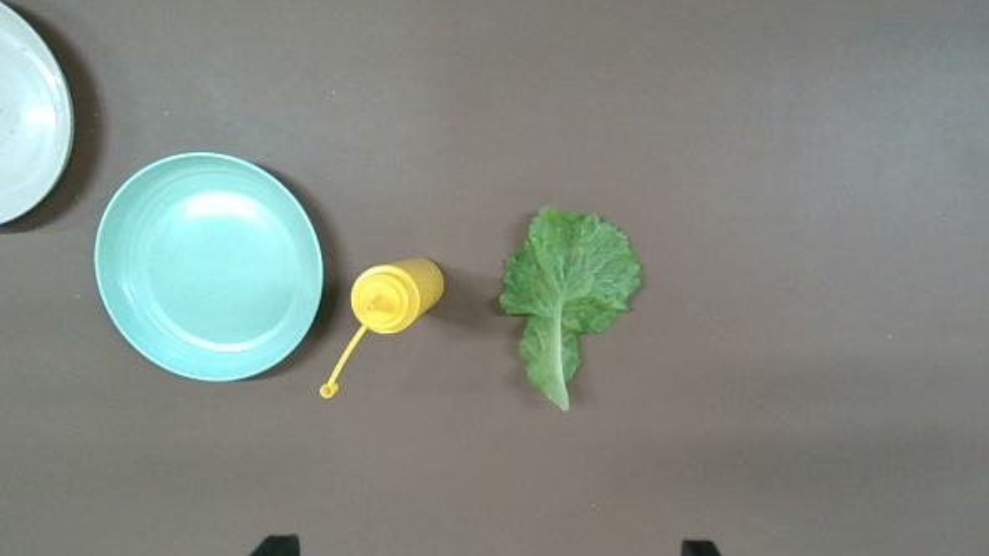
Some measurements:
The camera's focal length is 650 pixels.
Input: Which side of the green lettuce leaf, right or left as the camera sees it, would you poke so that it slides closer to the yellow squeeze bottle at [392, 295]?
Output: right
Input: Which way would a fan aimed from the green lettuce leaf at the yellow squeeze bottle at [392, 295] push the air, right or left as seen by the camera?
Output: left
